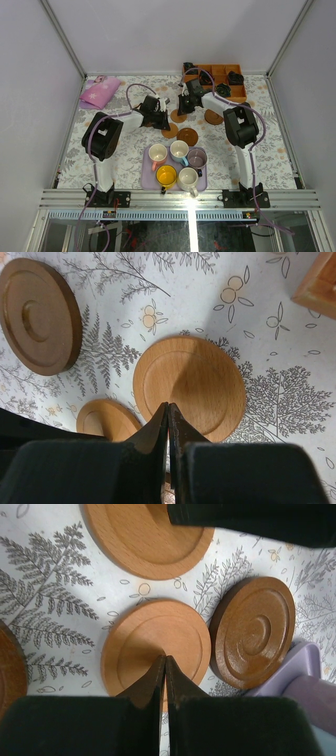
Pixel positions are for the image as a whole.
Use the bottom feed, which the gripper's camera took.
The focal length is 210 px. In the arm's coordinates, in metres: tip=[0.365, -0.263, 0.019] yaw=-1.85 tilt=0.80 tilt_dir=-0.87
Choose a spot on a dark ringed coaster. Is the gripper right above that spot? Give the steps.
Dark ringed coaster: pixel (254, 638)
Where the gripper would land: (159, 654)
Error right in the image: about 0.099 m
Error up in the image: about 0.002 m
Image right, in the arm's axes = (cos(yaw), sin(yaw)) = (cos(-1.85), sin(-1.85)) = (-0.276, -0.961)
Image up, in the arm's axes = (-sin(yaw), cos(yaw)) = (0.961, -0.276)
Move = error right * image right + error up * image up = 0.099 * (-0.276, -0.961) + 0.002 * (0.961, -0.276) = (-0.025, -0.096) m
Target = tip + move = (0.365, -0.263) + (-0.025, -0.096) = (0.340, -0.359) m
Distance to move = sqrt((-0.025)^2 + (-0.096)^2) = 0.099 m
Lined up (within 0.02 m)? 0.099 >= 0.02, so no
